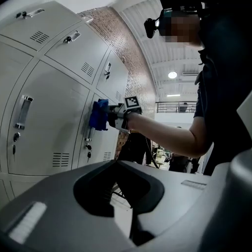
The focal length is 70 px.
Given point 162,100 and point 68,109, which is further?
point 162,100

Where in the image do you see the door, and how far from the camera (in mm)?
(47, 118), 172 mm

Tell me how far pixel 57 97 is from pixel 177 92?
6.320m

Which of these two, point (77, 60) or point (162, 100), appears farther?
point (162, 100)

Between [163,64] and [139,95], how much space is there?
3394mm

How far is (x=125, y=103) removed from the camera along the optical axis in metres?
0.302

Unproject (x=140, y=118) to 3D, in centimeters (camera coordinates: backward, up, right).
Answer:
(-30.3, 2.9, 5.8)

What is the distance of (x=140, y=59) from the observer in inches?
98.74

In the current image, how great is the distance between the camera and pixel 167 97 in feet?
17.060

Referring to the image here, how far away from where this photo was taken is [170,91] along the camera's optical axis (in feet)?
15.597

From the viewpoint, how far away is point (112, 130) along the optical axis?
50.5 cm

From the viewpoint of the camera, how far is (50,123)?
18.5 centimetres

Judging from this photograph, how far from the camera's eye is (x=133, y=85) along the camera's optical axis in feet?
6.001

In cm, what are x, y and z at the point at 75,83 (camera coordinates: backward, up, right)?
(-25.1, 18.6, -21.7)

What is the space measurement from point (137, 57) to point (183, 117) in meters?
4.095

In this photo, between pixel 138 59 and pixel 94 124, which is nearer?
pixel 94 124

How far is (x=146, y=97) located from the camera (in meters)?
3.049

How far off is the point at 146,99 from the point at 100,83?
2.833m
